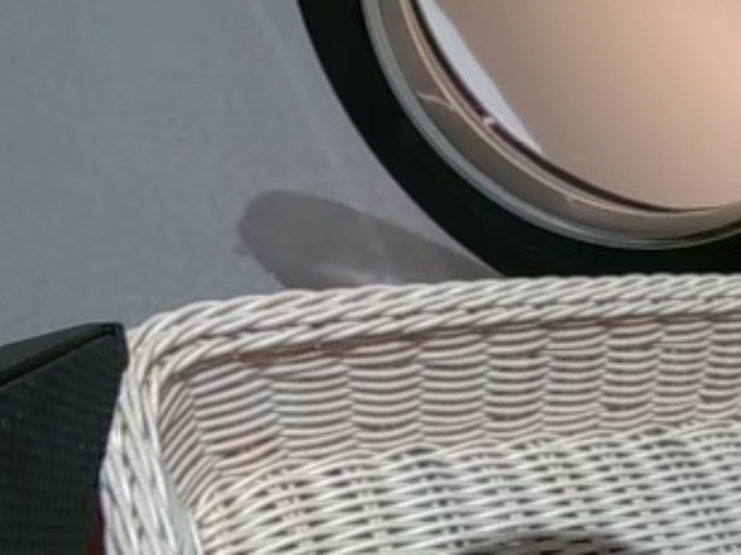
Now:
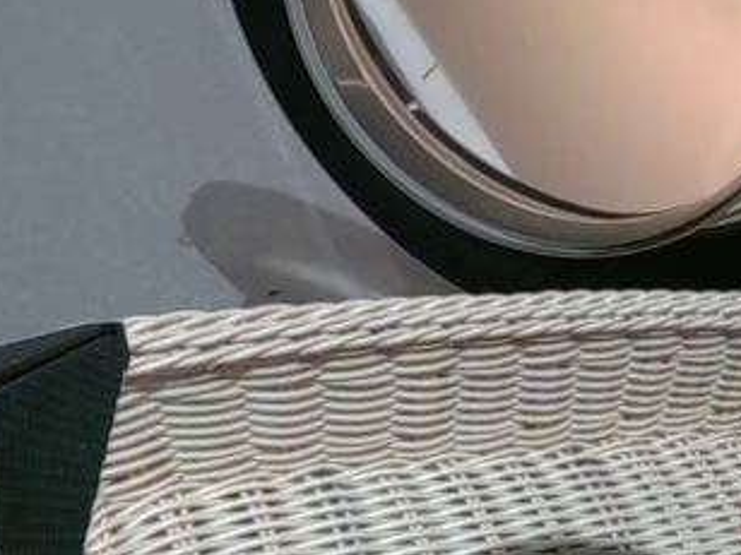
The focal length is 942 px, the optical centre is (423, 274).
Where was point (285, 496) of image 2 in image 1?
[383, 472]
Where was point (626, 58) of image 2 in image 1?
[695, 54]
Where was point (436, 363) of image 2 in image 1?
[527, 344]
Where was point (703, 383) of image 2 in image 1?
out of view
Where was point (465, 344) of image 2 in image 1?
[555, 325]
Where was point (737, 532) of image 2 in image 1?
out of view
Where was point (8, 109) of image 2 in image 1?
[68, 125]
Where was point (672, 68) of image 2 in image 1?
out of view
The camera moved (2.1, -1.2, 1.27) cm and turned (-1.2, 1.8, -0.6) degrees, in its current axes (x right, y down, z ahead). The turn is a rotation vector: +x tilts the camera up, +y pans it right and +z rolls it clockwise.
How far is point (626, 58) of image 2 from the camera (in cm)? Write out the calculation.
In image 1: (695, 54)
Lens distortion: small
Corrected for the turn = (695, 54) rotated by (1.2, -1.8, 0.6) degrees = (667, 38)
Shift in x = 667 - 626 = 41 px
Pixels from centre = 667 - 423 = 244 px
Depth = (focal length · move right - pixels from centre · move ahead) / shift = (942 · 2.1 - 244 · 1.27) / 41 = (1978.2 - 309.88) / 41 = 1668.32 / 41 = 40.7 cm
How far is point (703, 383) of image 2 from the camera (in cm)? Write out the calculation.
In image 1: out of view, so can't triangulate
Depth ≈ 34.3 cm
